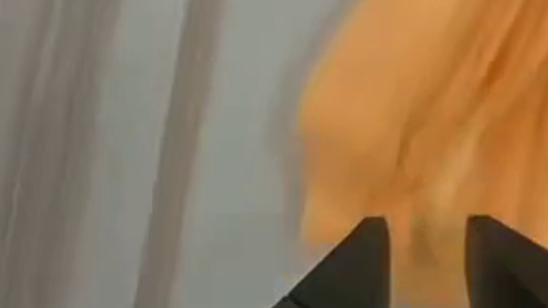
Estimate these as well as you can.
**Question:** How far off is the surface at (415, 0) from whoever took this picture in cm? Reply in plain English.
**Answer:** Seen from the camera, the surface at (415, 0) lies at a depth of 15.7 cm.

**Question:** The surface at (242, 225) — depth in cm? Reply in plain English.
**Answer:** The depth of the surface at (242, 225) is 15.8 cm.

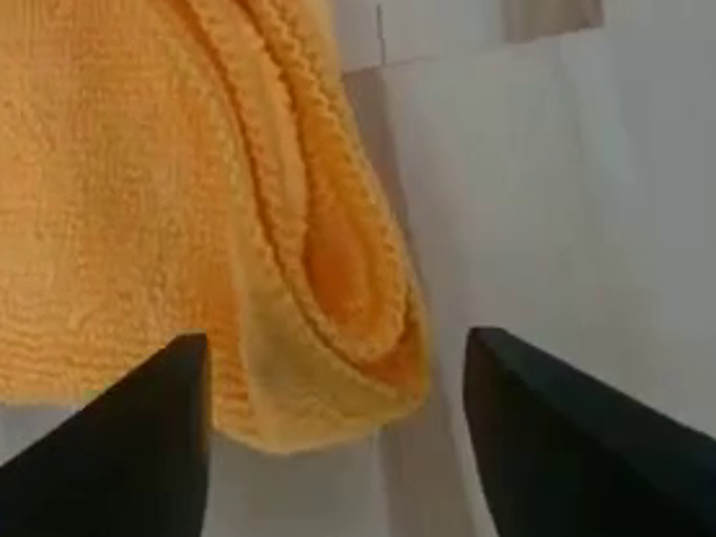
**Question:** How far off is the surface at (45, 215) from whoever took this picture in cm? Reply in plain English.
**Answer:** Seen from the camera, the surface at (45, 215) lies at a depth of 12.9 cm.

**Question:** The surface at (37, 331) — depth in cm? Reply in plain English.
**Answer:** The depth of the surface at (37, 331) is 13.0 cm.

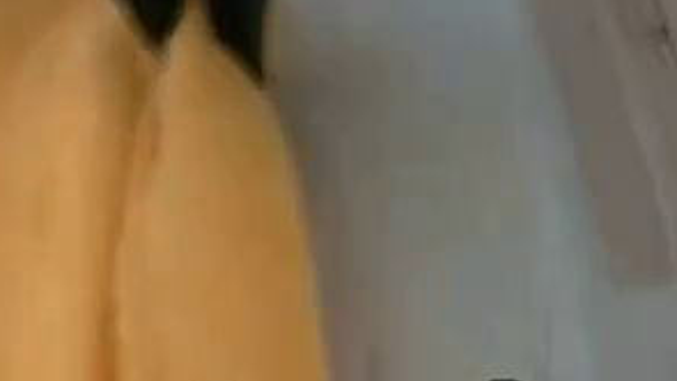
**Question:** How far off is the surface at (276, 313) from whoever took this picture in cm? Reply in plain English.
**Answer:** Seen from the camera, the surface at (276, 313) lies at a depth of 14.9 cm.

**Question:** The surface at (639, 265) — depth in cm? Reply in plain English.
**Answer:** The depth of the surface at (639, 265) is 15.6 cm.

